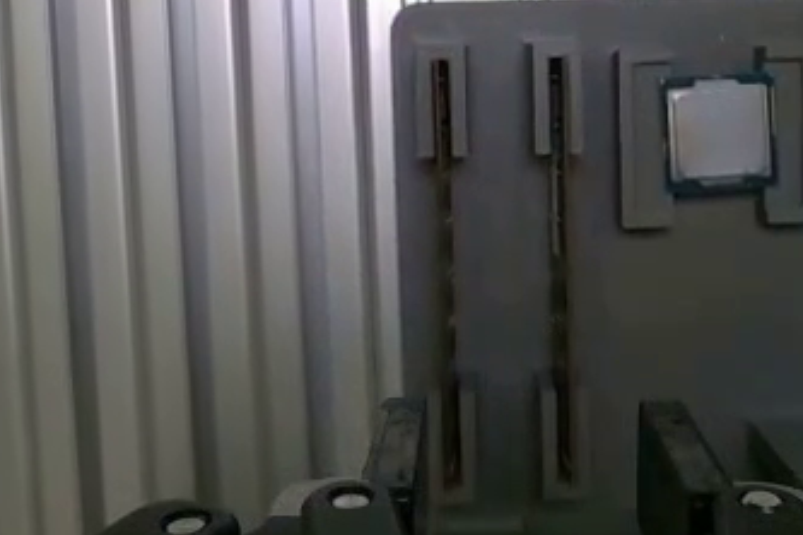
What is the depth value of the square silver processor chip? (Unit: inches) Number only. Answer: 12.0
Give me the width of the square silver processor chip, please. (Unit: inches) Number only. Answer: 1.3
